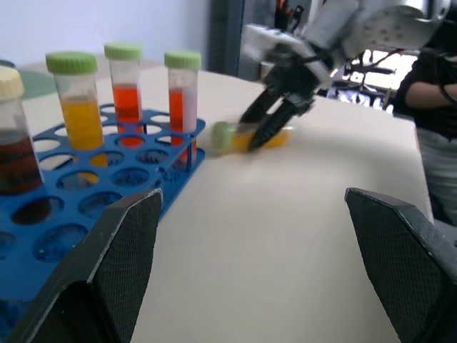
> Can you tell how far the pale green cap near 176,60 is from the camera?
Roughly 250 millimetres
